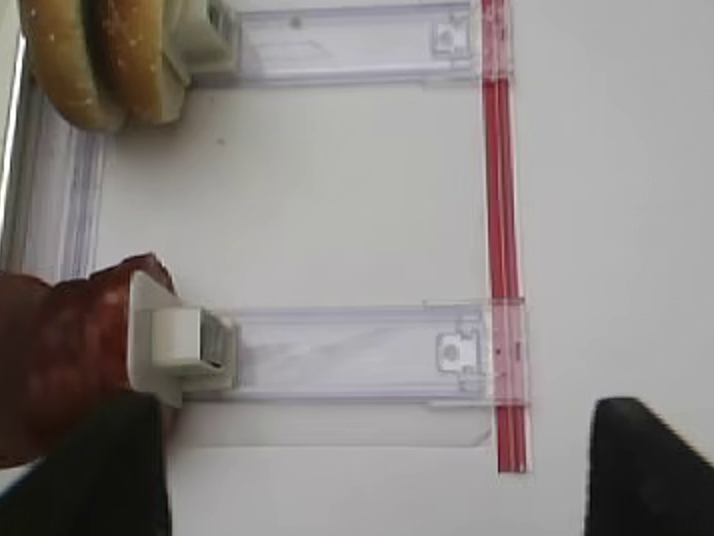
> Which way, and how far, should the hand shift sideways to be centered on the meat patties at (37, 363)? Round it.
Left 0.11 m
